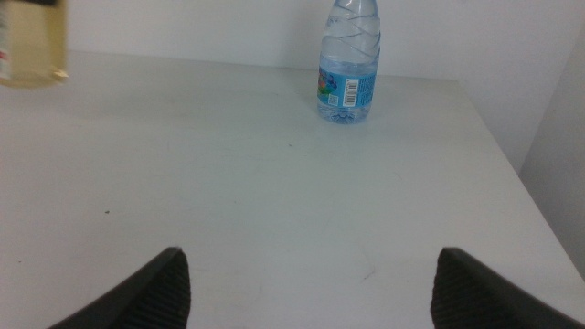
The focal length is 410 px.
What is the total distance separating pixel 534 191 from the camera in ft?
2.109

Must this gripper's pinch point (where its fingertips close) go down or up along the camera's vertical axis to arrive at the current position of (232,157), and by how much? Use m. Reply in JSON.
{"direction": "up", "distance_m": 0.041}

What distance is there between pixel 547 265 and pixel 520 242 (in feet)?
0.084

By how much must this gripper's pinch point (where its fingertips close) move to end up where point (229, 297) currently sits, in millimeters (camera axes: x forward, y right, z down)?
(150, -44, 53)

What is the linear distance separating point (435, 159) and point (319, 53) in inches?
10.30

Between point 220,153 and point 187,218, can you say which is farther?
point 220,153

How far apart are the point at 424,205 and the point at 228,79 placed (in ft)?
1.098

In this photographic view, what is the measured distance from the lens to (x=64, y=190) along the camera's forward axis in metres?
0.352

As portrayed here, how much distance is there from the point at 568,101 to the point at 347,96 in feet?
1.127

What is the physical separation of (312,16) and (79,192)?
387mm

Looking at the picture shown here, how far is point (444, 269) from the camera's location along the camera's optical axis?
110mm

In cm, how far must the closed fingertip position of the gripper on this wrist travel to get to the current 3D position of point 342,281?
17.4

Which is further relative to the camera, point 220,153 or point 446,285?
point 220,153

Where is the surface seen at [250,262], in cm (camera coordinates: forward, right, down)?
(29.5, -2.5, 6.9)

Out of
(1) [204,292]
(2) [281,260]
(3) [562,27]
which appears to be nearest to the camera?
(1) [204,292]

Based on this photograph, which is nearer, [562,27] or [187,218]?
[187,218]

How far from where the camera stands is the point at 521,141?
660 mm

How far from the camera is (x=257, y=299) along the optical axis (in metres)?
0.269

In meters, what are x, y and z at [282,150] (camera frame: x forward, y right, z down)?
(0.427, -0.004, -0.017)

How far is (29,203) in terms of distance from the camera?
1.103 feet

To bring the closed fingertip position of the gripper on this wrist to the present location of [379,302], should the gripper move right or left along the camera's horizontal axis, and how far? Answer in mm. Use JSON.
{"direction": "right", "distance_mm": 54}

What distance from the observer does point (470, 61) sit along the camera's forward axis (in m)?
0.596

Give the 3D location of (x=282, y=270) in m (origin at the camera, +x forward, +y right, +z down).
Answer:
(0.289, -0.003, 0.073)

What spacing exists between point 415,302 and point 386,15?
0.423m

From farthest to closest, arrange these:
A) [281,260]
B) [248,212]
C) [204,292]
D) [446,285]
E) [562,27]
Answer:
1. [562,27]
2. [248,212]
3. [281,260]
4. [204,292]
5. [446,285]

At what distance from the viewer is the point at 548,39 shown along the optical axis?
57.0 centimetres

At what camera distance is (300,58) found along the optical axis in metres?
0.612
